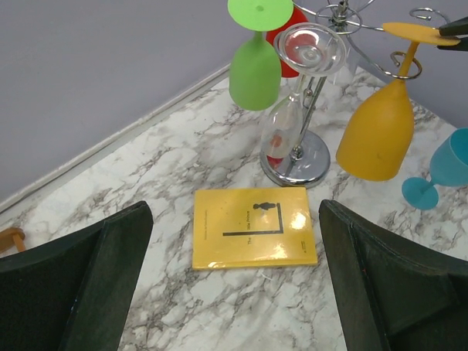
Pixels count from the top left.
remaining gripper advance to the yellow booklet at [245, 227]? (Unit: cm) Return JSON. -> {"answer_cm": 18.9}
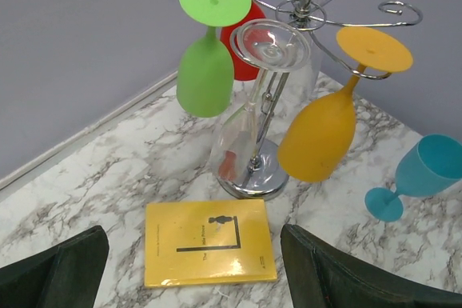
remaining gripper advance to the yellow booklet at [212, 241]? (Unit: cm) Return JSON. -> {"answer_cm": 19.9}
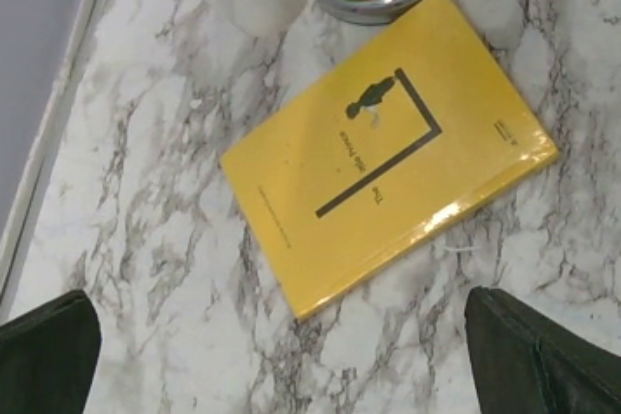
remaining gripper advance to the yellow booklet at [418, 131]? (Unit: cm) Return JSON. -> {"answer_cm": 27.1}
